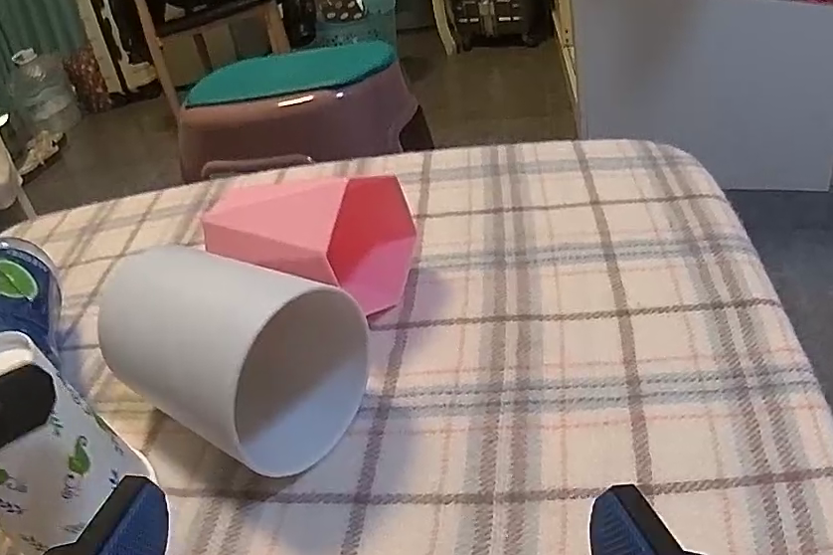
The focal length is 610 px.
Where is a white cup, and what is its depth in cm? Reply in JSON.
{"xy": [213, 358], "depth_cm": 19.4}
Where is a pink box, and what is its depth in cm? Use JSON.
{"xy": [345, 233], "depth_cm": 26.0}
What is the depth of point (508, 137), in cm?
156.3
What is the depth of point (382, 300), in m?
0.290
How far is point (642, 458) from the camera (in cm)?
20.1
